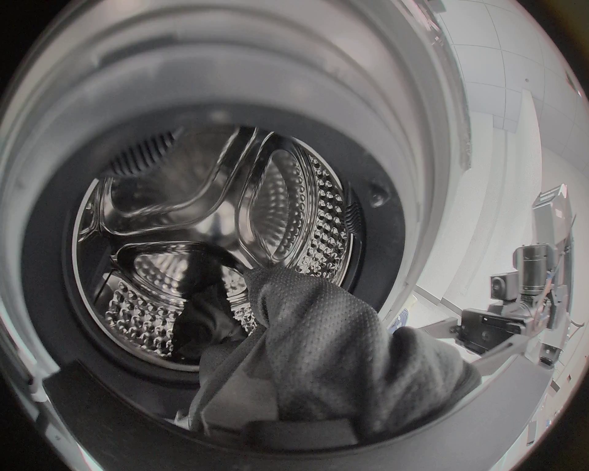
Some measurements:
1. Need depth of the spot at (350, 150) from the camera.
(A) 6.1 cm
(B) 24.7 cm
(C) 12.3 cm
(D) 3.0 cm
A
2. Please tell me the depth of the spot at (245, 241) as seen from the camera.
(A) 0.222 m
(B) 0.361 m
B
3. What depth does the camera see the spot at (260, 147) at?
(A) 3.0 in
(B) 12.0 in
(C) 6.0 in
B
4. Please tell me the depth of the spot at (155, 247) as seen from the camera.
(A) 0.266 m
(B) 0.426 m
A
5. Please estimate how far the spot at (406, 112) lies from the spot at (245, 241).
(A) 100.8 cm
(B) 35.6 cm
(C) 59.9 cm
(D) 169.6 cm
B
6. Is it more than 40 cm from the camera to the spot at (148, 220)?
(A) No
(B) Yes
A
